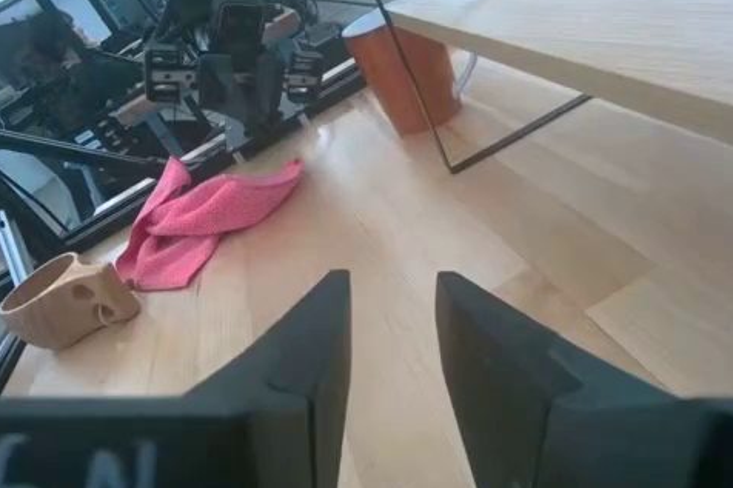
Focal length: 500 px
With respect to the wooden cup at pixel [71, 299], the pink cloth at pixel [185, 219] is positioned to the right in the frame.
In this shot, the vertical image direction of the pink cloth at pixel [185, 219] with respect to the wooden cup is up.
